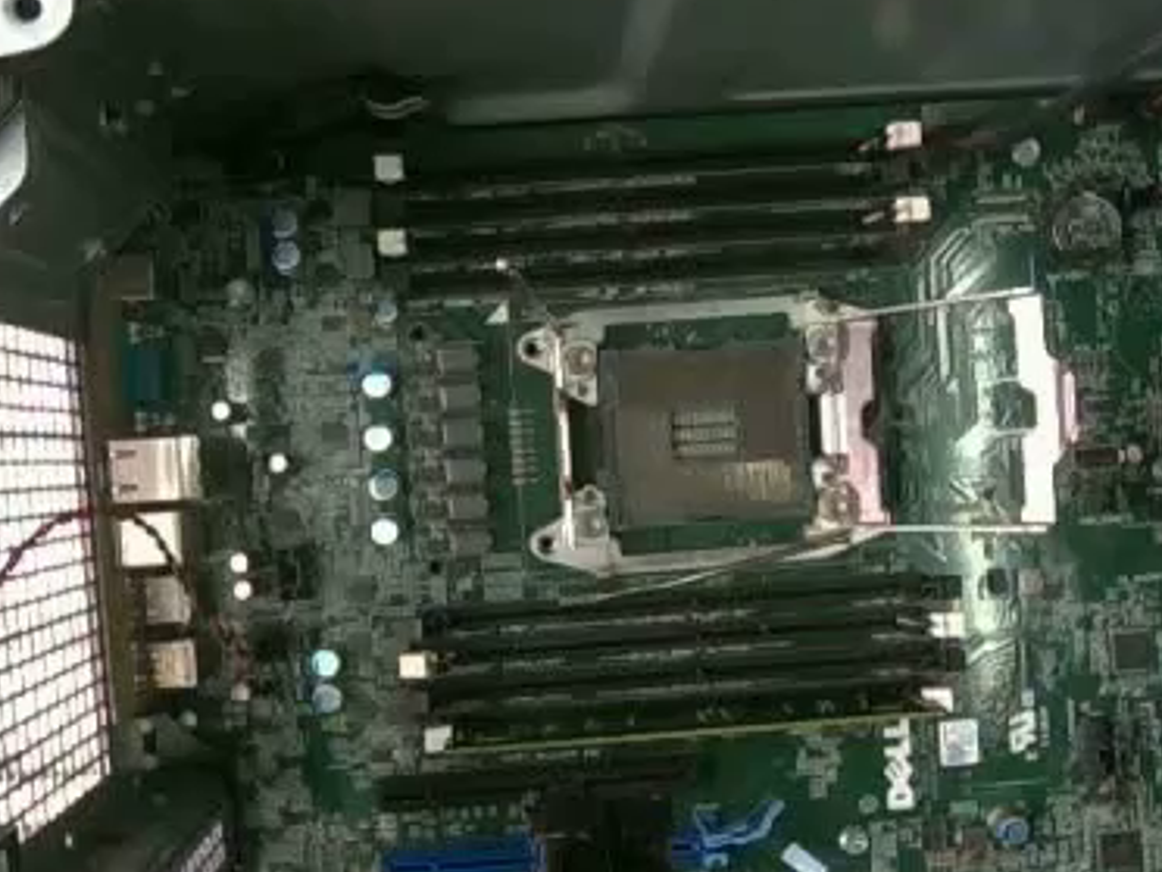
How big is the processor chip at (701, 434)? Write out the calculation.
Physical span ≈ 5.9 cm
Edges: (601, 442), (806, 426)
Span in pixels = √((806 − 601)² + (442 − 426)²) = 206 px
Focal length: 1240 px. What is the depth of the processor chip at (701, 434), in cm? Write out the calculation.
Distance from the camera = focal length × physical span ÷ span in pixels = 1240 × 5.9 ÷ 206 = 35.5 cm
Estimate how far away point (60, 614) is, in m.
0.29
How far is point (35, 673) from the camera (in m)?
0.27
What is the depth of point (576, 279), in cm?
35.1
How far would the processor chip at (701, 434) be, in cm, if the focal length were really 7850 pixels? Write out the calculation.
Distance from the camera = focal length × physical span ÷ span in pixels = 7850 × 5.9 ÷ 206 = 224.8 cm
